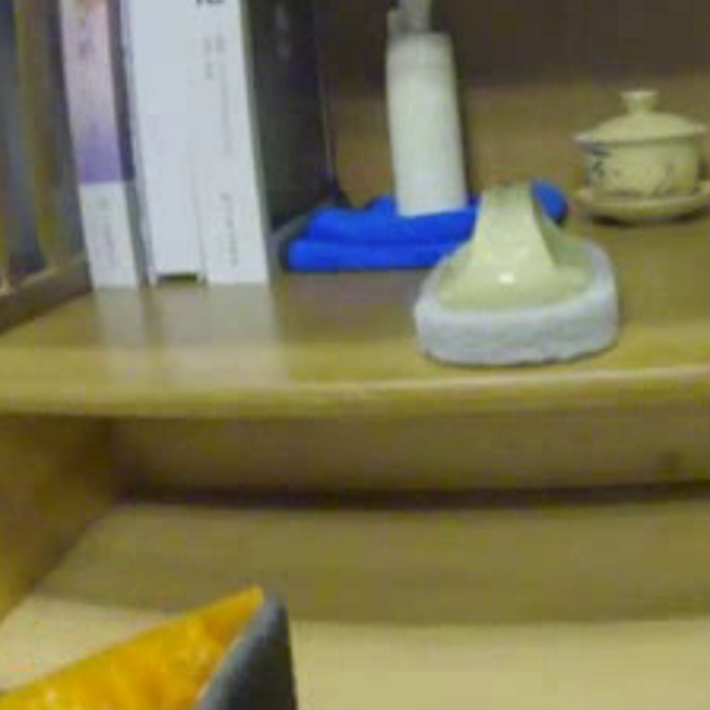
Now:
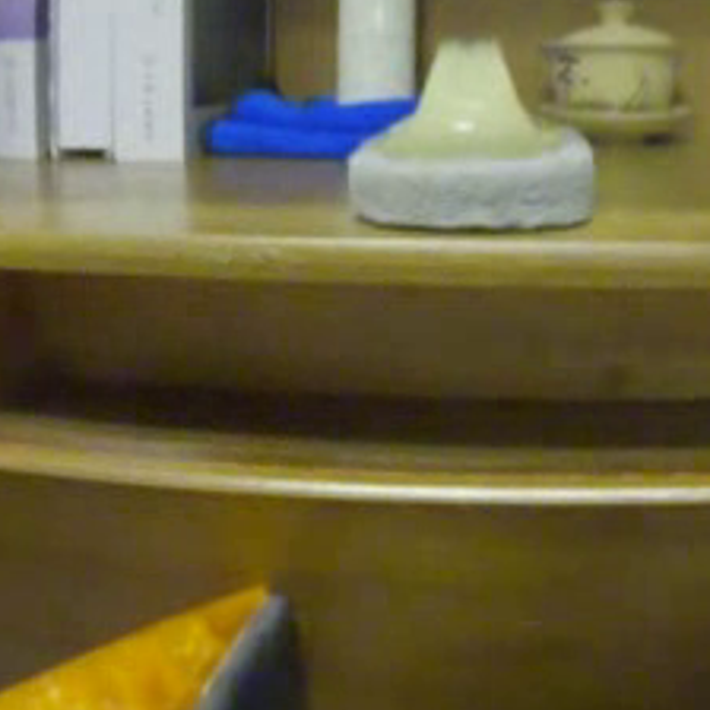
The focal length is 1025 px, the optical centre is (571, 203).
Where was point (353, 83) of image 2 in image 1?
[410, 192]
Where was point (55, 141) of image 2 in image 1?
[152, 270]
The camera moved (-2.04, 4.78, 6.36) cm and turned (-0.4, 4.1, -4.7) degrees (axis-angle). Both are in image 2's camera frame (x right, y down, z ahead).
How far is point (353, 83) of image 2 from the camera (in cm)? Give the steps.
In image 1: (410, 192)
Lens distortion: too large to triangulate
Estimated depth ≈ 55.0 cm
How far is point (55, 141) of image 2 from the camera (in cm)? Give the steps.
In image 1: (152, 270)
Lens distortion: too large to triangulate
Estimated depth ≈ 44.4 cm
